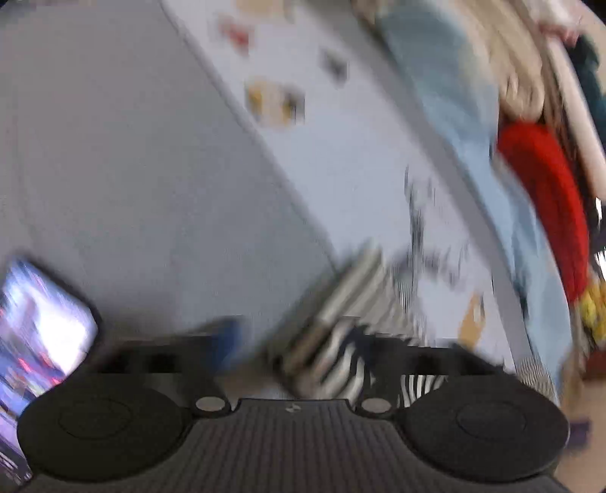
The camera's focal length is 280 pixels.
**Question:** If you stretched a string from the spot at pixel 439,303 straight to the spot at pixel 302,391, how long would it be? Use a full sentence.
**Answer:** The distance from the spot at pixel 439,303 to the spot at pixel 302,391 is 240 mm.

**Question:** How far away does the spot at pixel 217,98 sit from the point where this was shot? Use a full sentence.
**Answer:** Relative to the camera, the spot at pixel 217,98 sits at a depth of 253 mm.

**Question:** Guess how far the spot at pixel 297,285 is from the lens. Use a full sentence.
**Answer:** Measured from the camera, the spot at pixel 297,285 is 237 mm away.

